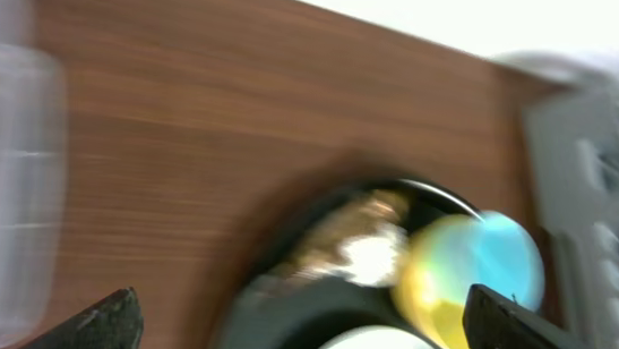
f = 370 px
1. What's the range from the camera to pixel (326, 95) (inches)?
14.4 in
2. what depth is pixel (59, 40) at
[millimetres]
268 mm
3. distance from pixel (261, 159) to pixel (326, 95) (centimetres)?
9.8 cm
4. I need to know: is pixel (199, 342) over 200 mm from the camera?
Yes
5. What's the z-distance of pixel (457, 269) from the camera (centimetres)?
27.5 cm
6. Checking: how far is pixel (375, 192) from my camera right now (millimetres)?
337 mm
